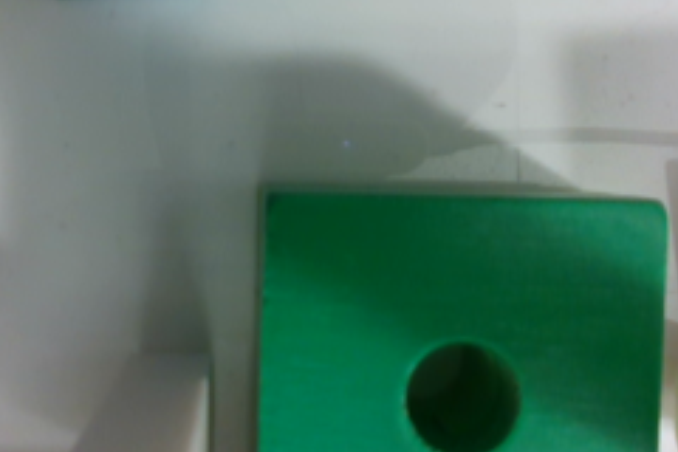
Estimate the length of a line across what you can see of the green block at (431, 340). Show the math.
Real span ~ 5.9 cm
Opposite edges: (262, 338), (663, 345)
Span in pixels = sqrt((663 - 262)**2 + (345 - 338)**2) = 401 px
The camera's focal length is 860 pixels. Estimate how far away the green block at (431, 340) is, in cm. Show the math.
Depth = focal length * real span / span in pixels = 860 * 5.9 / 401 = 12.7 cm
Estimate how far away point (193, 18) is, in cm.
15.7
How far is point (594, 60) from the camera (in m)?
0.160
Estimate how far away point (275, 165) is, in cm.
15.8
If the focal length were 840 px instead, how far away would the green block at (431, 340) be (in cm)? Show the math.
Depth = focal length * real span / span in pixels = 840 * 5.9 / 401 = 12.4 cm
